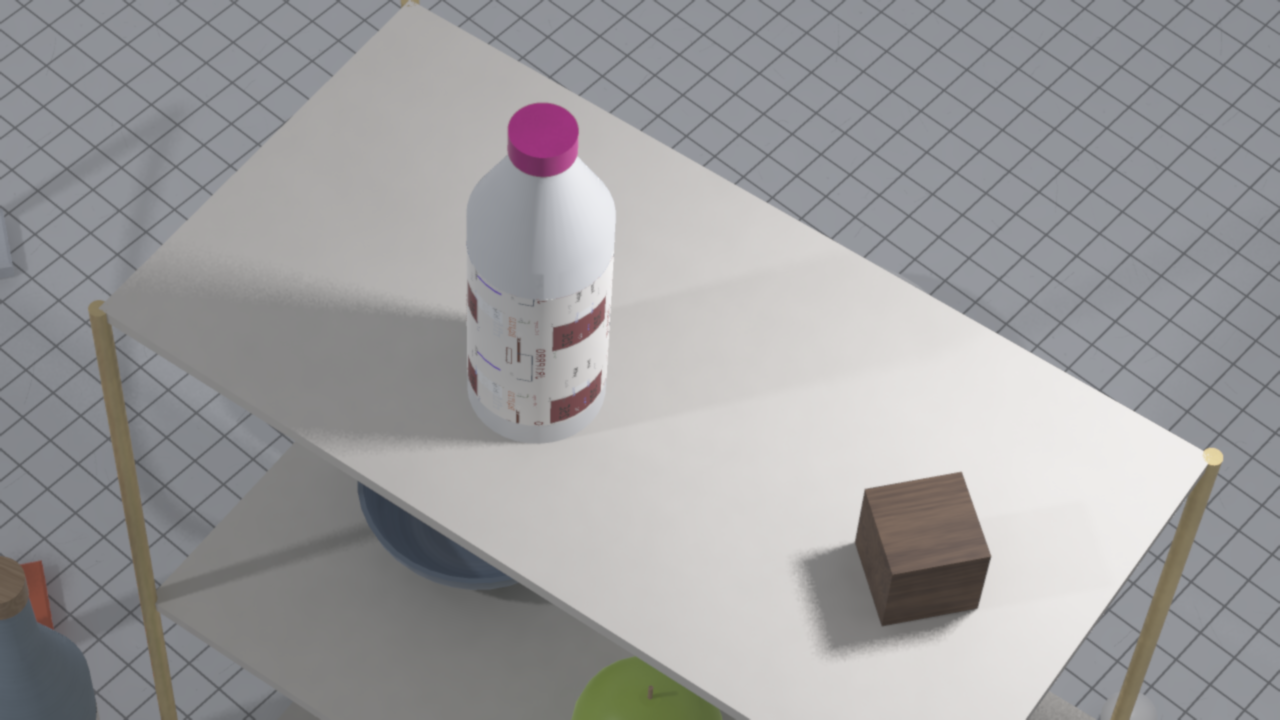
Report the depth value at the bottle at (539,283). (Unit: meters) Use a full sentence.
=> The bottle at (539,283) has a depth from the camera of 1.33 m.
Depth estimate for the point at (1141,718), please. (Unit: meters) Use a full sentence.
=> The point at (1141,718) lies at roughly 1.95 m from the camera.
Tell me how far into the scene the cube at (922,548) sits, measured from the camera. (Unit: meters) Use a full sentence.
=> The distance between the lens and the cube at (922,548) is 1.35 m.
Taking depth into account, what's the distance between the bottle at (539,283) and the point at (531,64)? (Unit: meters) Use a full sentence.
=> A string stretched from the bottle at (539,283) to the point at (531,64) would measure 0.97 m.
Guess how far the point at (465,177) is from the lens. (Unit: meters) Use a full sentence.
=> The point at (465,177) appears at a camera distance of 1.52 m.
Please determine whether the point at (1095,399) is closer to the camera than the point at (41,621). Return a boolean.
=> true
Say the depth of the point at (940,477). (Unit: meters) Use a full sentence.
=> Along the camera's viewing axis, the point at (940,477) is 1.38 m out.
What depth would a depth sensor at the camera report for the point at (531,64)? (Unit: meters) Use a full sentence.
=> From the viewpoint of this photo, the point at (531,64) is 2.28 m away.
